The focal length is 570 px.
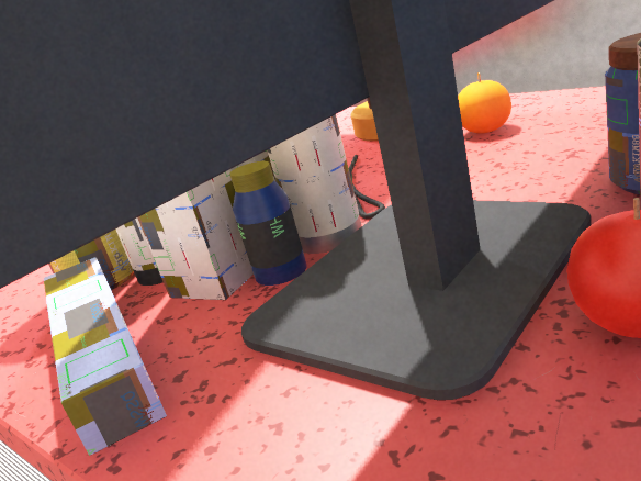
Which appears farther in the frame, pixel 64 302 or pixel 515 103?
pixel 515 103

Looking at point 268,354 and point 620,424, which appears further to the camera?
point 268,354

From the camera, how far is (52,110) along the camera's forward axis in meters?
0.190

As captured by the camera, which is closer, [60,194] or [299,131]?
[60,194]

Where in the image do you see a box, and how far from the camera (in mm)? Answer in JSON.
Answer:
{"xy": [97, 359], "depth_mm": 323}

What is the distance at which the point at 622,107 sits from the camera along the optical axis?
0.404 metres

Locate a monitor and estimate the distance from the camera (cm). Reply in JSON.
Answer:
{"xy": [237, 85], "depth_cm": 24.9}

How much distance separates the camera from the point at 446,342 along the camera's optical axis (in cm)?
30.4

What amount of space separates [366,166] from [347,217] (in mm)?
205

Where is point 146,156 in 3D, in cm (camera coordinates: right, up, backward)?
(-6.5, 3.2, -21.7)

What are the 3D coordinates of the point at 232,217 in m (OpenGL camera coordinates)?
(-0.068, 0.017, -0.442)

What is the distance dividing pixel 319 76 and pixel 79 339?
0.213 meters

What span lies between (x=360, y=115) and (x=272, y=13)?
49.4 cm

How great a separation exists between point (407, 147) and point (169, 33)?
5.82 inches

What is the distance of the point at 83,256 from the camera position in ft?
1.590

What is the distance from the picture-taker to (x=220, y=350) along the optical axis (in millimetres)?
372

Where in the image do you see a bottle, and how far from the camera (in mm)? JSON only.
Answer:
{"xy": [267, 225], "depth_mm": 419}

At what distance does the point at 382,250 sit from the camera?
16.66 inches

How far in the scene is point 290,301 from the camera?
38.7cm

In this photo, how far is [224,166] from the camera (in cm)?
24.7
